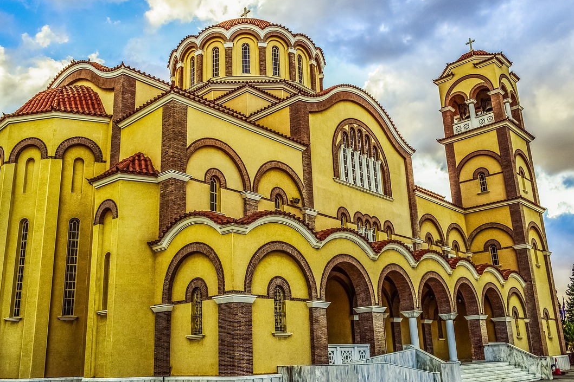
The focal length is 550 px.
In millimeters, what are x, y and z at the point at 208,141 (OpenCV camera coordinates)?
(-2653, -1686, 18380)

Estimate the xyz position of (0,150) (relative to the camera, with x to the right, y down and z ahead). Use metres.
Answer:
(-10.27, -1.46, 19.23)

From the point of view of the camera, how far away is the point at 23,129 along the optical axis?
61.9ft

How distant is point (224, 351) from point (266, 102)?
14272mm

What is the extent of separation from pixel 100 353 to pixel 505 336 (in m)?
18.2

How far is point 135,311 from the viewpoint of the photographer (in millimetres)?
15714

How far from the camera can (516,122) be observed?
33.5 m

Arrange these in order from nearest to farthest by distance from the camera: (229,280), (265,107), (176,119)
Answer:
(229,280), (176,119), (265,107)

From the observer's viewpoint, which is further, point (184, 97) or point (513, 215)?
point (513, 215)

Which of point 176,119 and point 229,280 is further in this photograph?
point 176,119

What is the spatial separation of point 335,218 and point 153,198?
8207 millimetres

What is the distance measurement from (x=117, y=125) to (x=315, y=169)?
7835 mm

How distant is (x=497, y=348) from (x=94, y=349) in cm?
1624

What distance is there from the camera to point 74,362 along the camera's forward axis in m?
17.0

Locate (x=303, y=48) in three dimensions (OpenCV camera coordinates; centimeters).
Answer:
(87, -785, 3021)

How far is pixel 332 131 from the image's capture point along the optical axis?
2364 cm

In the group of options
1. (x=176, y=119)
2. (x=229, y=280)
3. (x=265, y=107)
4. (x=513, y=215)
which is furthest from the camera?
(x=513, y=215)

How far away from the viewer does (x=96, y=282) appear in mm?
16184

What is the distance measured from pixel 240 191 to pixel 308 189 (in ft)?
11.0

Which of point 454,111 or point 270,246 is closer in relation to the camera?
point 270,246

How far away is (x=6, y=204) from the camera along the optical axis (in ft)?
58.9

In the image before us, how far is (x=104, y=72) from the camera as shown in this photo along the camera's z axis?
2081cm

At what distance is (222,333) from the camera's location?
14.1 m
